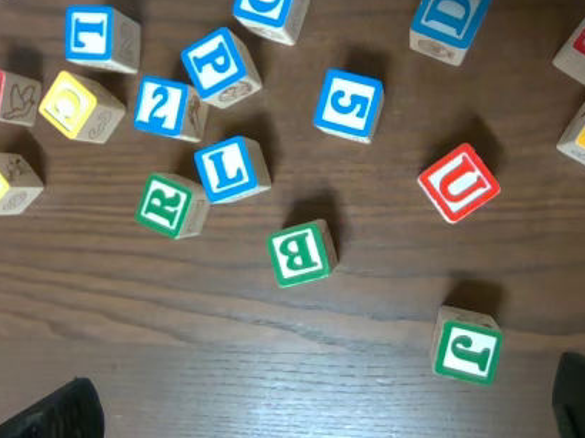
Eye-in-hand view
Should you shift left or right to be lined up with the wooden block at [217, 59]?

left

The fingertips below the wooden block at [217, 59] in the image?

yes

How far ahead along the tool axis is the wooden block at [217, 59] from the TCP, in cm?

19.3

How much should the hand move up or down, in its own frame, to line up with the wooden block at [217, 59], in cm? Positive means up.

5.4

